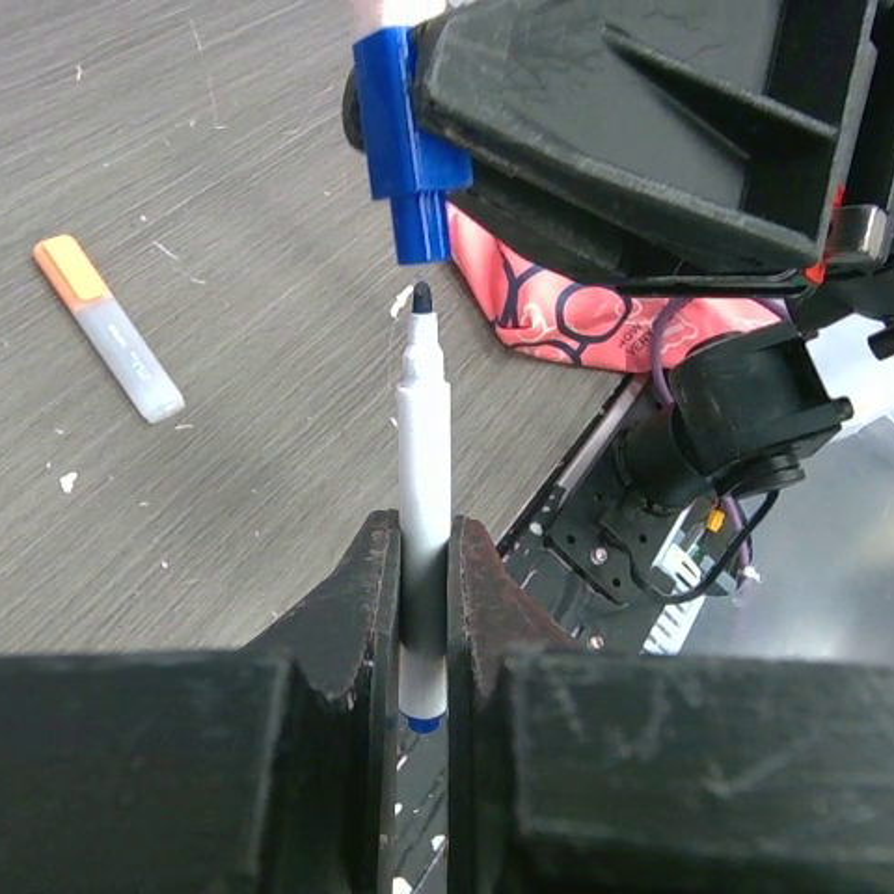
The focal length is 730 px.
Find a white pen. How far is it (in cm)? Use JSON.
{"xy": [425, 447], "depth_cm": 12.2}
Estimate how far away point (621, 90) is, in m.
0.118
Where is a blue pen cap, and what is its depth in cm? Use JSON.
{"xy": [406, 149], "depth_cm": 10.4}
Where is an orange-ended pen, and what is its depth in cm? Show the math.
Location: (114, 332)
Edge pixels: (47, 239), (168, 417)
Size in the image = √((168 - 47)² + (417 - 239)²) = 215 px
Physical size ≈ 11.6 cm
Distance = focal length × physical size / size in the image = 730 × 11.6 / 215 = 39.4 cm
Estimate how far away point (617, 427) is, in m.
0.516
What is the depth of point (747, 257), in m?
0.131
